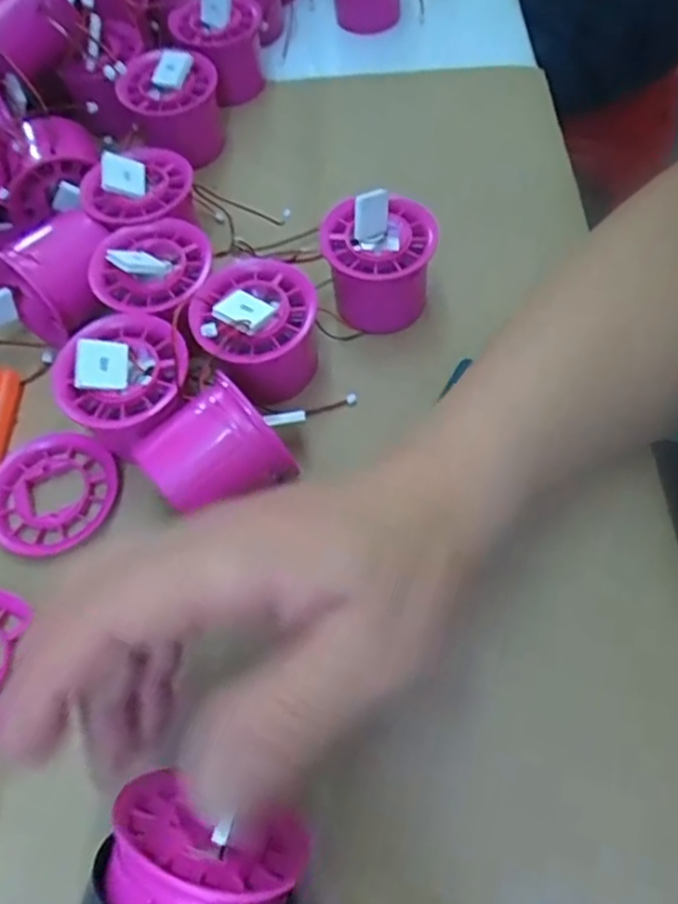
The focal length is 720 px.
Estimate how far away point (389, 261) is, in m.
0.331
